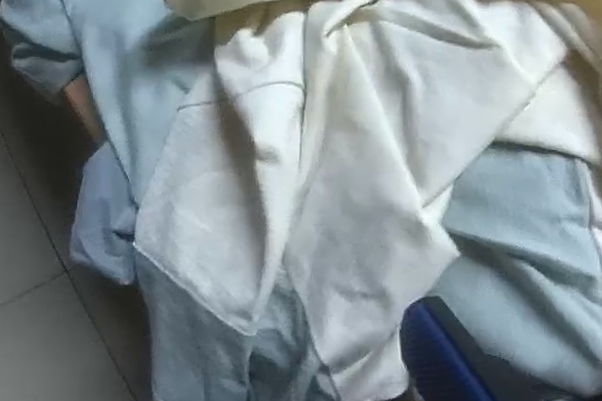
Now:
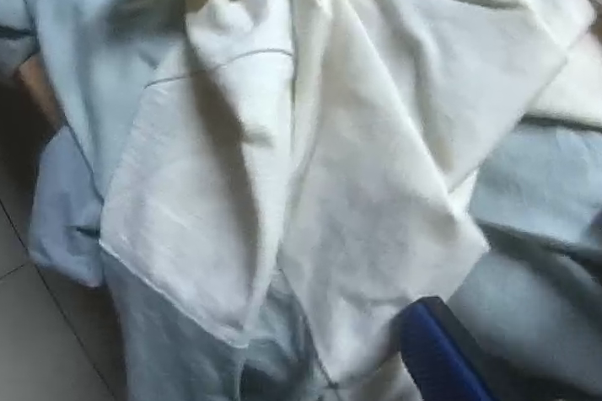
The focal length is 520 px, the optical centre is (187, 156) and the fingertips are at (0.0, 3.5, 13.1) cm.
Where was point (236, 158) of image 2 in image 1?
[251, 173]
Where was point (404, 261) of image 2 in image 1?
[386, 262]
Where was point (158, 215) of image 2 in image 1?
[184, 221]
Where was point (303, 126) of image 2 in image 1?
[309, 147]
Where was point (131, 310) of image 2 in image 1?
[158, 303]
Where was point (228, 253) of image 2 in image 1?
[242, 254]
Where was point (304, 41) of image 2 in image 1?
[312, 74]
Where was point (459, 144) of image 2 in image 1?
[434, 164]
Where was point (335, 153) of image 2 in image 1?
[333, 171]
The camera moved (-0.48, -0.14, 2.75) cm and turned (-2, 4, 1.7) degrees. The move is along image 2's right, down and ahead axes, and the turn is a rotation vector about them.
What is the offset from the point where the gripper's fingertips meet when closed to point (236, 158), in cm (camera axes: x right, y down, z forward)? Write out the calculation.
Same point in image 1: (251, 173)
Lens distortion: small
With the camera's turn undone = (251, 173) rotated by (2, -4, -1.7) degrees = (215, 153)
Shift in x = 215 − 236 = -21 px
Pixels from centre = 215 − 187 = 28 px
Depth = (focal length × move right − pixels from centre × move ahead) / shift = (520 × (-0.48) − 28 × 2.75) / (-21) = (-249.6 − 77) / (-21) = -326.6 / (-21) = 15.6 cm
Right of the camera = (x − centre x) × depth / focal length = (236 − 187) × 15.6 / 520 = 1.5 cm
Down from the camera = (y − centre y) × depth / focal length = (158 − 156) × 15.6 / 520 = 0.1 cm
Offset = (right, down, depth) − fingertips = (1.5, 0.1, 15.6) − (0.0, 3.5, 13.1) = (1.5, -3.4, 2.5) cm
If I closed now, would that point be between the fingertips? no
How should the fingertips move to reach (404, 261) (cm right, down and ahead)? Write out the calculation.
Same point in image 1: (386, 262)
Lens distortion: significant, but it mostly cancels in the depth
With the camera's turn undone = (386, 262) rotated by (2, -4, -1.7) degrees = (347, 236)
Shift in x = 347 − 404 = -57 px
Pixels from centre = 347 − 187 = 160 px
Depth = (focal length × move right − pixels from centre × move ahead) / shift = (520 × (-0.48) − 160 × 2.75) / (-57) = (-249.6 − 440) / (-57) = -689.6 / (-57) = 12.1 cm
Right of the camera ≈ 5.5 cm
Down from the camera ≈ 2.7 cm
Offset = (right, down, depth) − fingertips = (5.5, 2.7, 12.1) − (0.0, 3.5, 13.1) = (5.5, -0.8, -1.0) cm
If I closed now, would that point be between the fingertips? no
